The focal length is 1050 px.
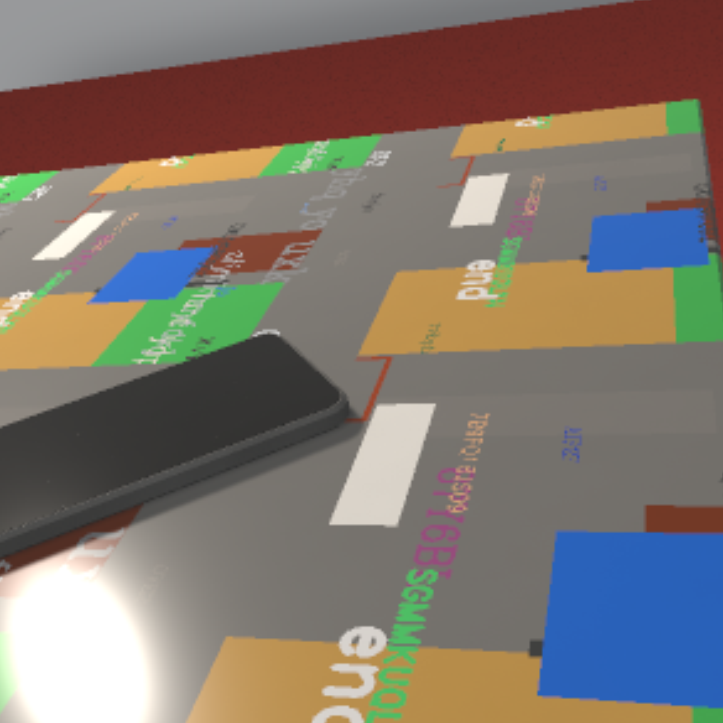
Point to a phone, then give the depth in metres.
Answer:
[102, 456], 0.337 metres

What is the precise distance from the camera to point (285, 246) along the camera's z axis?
0.50 metres

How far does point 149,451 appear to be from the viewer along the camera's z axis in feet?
1.10

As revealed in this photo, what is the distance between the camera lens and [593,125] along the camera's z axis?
584 millimetres

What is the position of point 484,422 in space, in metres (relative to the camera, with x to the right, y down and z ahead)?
(0.038, 0.019, 0.334)

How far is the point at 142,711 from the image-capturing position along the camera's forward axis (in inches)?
9.58

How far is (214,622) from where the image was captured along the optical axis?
0.879 ft

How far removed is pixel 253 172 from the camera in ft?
2.03

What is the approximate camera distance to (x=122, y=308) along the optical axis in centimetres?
46.8

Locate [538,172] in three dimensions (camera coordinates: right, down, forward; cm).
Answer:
(8.7, -9.4, 53.2)

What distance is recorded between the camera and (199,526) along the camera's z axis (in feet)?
1.01
